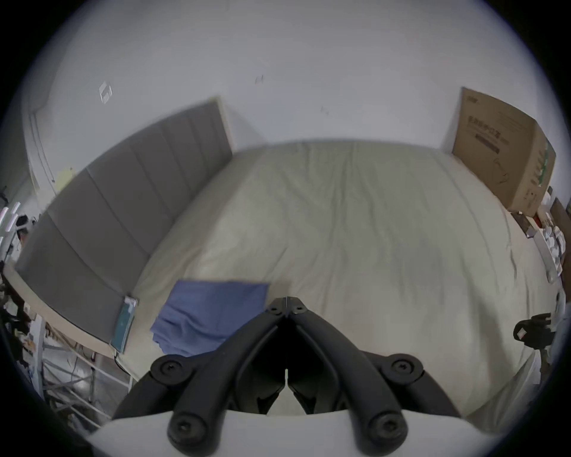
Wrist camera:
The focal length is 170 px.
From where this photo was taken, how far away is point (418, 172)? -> roughly 54.1 centimetres
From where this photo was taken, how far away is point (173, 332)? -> roughly 24.7 centimetres
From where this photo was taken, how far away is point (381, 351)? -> roughly 19.9 centimetres
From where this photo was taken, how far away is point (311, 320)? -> roughly 7.7 centimetres
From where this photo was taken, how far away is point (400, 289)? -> roughly 26.6 centimetres
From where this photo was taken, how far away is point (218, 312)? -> roughly 29.1 centimetres
